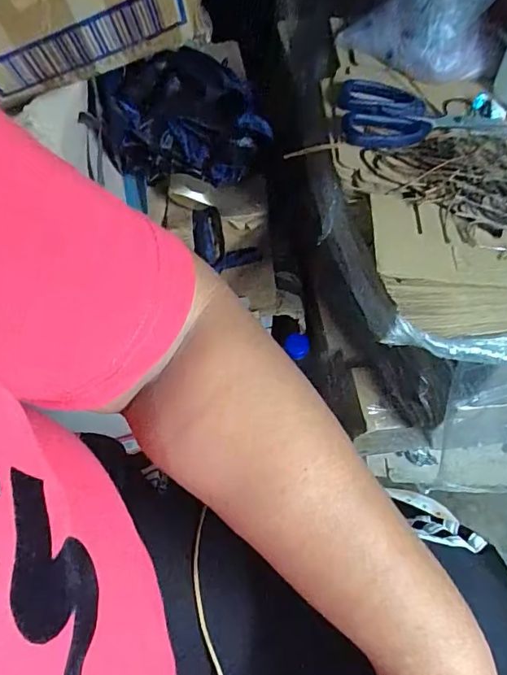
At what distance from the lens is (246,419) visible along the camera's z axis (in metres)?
0.203

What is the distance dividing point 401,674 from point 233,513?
0.309 ft

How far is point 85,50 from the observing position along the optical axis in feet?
1.283

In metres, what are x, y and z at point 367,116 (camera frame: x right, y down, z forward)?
(0.098, -0.190, 0.437)

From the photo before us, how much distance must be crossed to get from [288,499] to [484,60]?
1.553 feet

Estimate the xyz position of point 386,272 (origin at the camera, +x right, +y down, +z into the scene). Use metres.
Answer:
(0.099, -0.047, 0.369)

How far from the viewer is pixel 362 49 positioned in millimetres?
487

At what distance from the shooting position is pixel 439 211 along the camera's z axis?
0.397m

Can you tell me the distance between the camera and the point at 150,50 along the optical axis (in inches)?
16.57

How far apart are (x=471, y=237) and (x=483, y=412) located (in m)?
0.198

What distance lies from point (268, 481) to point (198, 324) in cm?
7.4

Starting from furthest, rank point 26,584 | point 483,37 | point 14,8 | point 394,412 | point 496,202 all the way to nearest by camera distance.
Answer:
point 394,412 → point 483,37 → point 496,202 → point 14,8 → point 26,584

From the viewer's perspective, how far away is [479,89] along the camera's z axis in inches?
19.13

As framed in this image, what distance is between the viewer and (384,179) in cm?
41.6

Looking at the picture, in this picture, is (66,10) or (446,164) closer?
(66,10)

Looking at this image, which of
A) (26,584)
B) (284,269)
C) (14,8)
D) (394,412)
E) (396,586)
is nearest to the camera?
(26,584)

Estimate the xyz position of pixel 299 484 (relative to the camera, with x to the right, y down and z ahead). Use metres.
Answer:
(0.019, 0.062, 0.202)

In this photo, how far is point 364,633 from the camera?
20.0cm

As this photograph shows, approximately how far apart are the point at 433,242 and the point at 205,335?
0.803ft

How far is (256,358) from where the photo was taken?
215mm

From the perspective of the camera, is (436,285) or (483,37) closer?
(436,285)

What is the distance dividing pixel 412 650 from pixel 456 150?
0.379m

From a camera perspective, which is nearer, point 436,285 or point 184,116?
point 436,285
